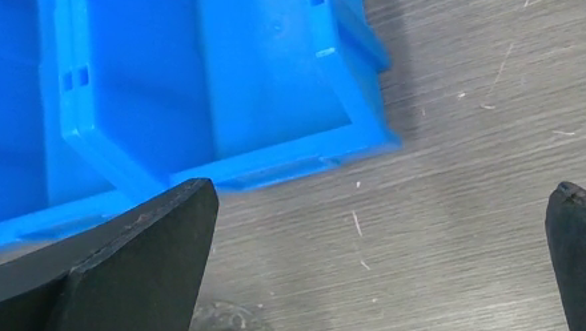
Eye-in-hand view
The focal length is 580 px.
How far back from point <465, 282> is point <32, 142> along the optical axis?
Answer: Point <32, 142> sits 142 mm further back.
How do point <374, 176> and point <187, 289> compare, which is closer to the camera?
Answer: Closer: point <187, 289>
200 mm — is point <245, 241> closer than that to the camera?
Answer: No
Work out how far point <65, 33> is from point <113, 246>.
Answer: Roughly 271 mm in a straight line.
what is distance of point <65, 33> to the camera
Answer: 343 mm from the camera.
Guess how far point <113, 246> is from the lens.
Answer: Approximately 105 mm.
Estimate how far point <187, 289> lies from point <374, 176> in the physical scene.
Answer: Roughly 242 mm.
